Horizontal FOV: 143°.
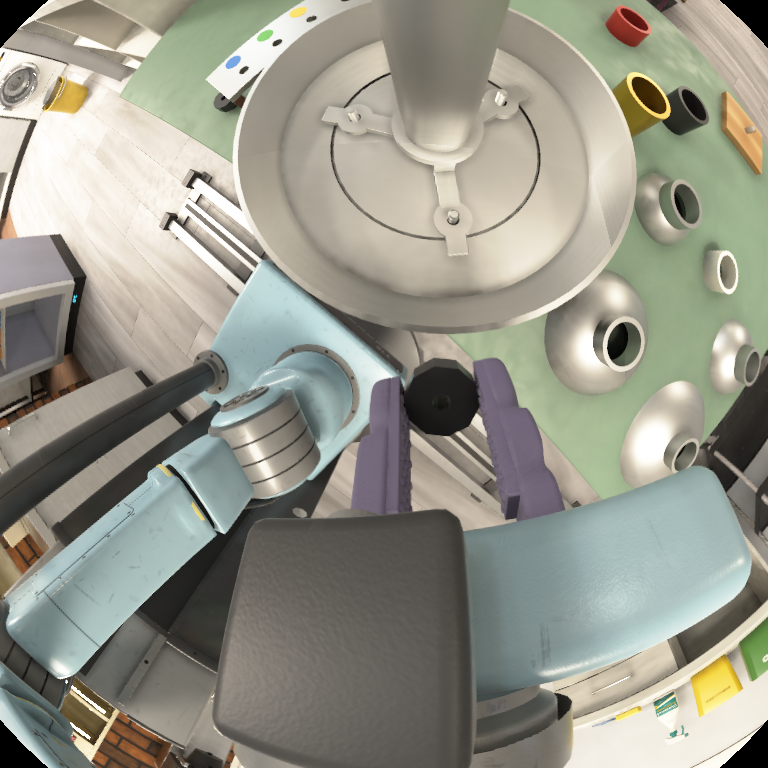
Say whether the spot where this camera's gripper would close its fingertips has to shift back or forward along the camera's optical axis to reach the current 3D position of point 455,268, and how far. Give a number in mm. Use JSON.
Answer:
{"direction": "forward", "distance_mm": 48}

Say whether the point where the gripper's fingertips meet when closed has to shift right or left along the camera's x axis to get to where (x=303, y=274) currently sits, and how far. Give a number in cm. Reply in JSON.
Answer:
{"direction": "left", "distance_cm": 5.1}

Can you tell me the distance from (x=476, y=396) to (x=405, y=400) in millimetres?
25

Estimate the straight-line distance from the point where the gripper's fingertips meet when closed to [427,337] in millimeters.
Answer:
886

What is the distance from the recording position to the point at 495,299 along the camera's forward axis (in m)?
0.159

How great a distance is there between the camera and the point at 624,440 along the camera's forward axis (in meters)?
0.267

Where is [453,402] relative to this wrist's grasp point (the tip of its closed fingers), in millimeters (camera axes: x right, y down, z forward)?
(15, 4, -14)

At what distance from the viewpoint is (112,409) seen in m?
0.300

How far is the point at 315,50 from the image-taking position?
0.109m

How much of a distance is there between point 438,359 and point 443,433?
0.027m

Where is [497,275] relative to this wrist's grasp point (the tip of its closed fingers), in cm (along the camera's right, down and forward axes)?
(5.8, -6.6, 4.5)

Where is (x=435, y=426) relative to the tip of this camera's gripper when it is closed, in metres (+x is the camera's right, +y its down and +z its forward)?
(0.010, 0.013, -0.010)

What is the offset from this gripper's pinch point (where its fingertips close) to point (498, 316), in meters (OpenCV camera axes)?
(0.049, -0.037, 0.027)

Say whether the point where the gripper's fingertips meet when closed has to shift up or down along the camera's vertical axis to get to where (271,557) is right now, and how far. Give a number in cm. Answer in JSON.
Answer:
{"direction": "down", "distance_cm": 2.1}

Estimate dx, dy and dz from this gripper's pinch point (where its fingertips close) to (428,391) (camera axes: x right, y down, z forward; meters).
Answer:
(0.007, 0.000, -0.014)

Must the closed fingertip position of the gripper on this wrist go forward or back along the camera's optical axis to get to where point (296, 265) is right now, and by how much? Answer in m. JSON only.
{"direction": "forward", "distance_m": 0.034}

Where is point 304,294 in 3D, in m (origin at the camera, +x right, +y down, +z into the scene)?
(-0.128, -0.144, 0.470)

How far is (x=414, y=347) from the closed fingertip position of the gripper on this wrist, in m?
0.637

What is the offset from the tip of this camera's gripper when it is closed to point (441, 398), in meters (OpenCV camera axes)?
(0.014, 0.003, 0.000)
